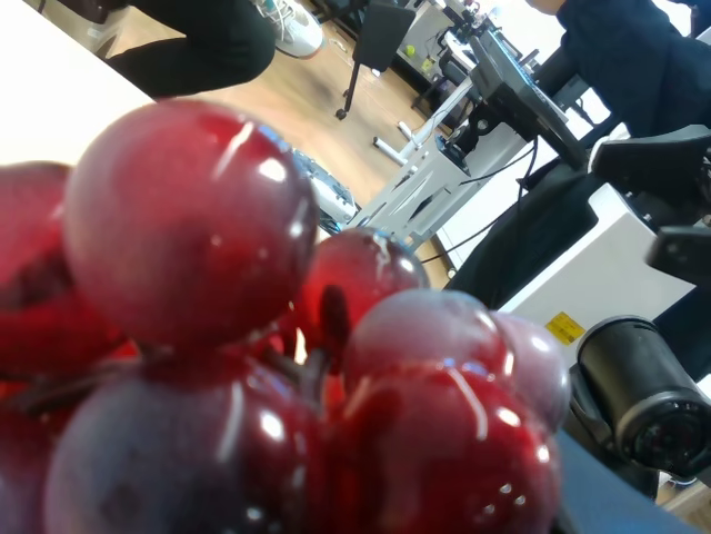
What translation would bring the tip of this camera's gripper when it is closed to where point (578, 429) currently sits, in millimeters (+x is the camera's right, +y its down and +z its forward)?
(147, 83, 347)

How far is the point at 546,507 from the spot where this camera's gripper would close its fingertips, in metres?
0.047

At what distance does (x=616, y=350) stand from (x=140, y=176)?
0.439 m

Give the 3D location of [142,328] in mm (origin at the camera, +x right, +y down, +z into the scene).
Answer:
(-23, 7, 74)

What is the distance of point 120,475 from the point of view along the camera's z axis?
0.067 metres

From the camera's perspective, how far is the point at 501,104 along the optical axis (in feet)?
3.310

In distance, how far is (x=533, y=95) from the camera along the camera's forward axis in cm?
98.4

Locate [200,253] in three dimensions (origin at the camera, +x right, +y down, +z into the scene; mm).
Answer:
(-16, -2, 70)

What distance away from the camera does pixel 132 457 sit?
67mm

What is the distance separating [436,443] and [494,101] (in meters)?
0.993

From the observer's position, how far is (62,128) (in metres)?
0.513

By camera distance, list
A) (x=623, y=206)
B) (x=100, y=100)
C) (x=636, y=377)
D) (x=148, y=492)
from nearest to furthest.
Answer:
1. (x=148, y=492)
2. (x=636, y=377)
3. (x=100, y=100)
4. (x=623, y=206)

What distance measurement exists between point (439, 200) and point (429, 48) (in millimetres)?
3461

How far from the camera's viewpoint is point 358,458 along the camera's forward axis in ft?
0.246

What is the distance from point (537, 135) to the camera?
1038 millimetres

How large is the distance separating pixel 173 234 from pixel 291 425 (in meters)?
0.024

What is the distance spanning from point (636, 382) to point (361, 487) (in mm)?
406

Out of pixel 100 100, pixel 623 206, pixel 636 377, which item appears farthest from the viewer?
pixel 623 206

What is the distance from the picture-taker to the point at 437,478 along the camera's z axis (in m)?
0.072

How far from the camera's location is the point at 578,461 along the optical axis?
8.7 centimetres

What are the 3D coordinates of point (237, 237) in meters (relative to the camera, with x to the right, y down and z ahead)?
(-0.013, -0.003, 0.071)

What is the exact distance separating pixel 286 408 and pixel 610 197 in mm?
814

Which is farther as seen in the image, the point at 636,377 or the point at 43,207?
the point at 636,377

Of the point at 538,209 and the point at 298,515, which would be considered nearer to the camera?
the point at 298,515

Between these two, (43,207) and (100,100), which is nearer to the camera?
(43,207)

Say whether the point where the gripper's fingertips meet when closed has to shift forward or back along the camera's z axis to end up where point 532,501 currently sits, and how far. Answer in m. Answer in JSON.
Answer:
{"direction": "back", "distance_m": 0.046}

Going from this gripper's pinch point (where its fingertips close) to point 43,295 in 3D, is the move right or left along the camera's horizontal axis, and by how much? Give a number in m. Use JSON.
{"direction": "left", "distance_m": 0.038}
